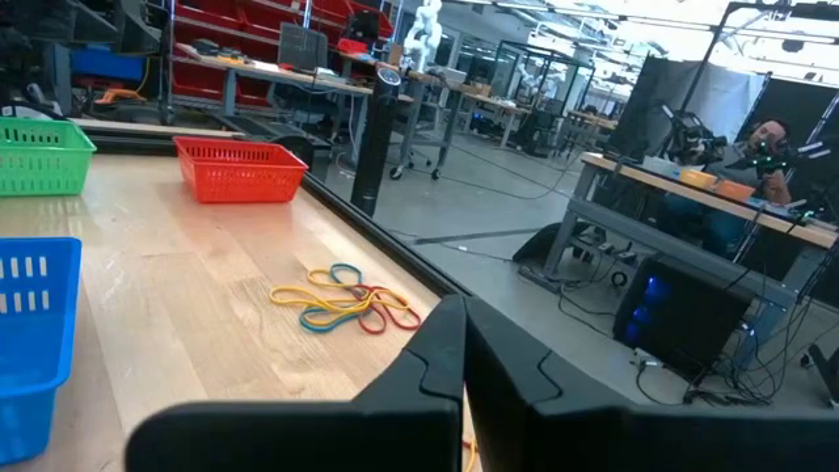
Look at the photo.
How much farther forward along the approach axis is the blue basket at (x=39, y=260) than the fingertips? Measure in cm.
Roughly 16.0cm
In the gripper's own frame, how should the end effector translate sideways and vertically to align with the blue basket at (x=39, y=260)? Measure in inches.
Left: 10.4in; down: 2.3in
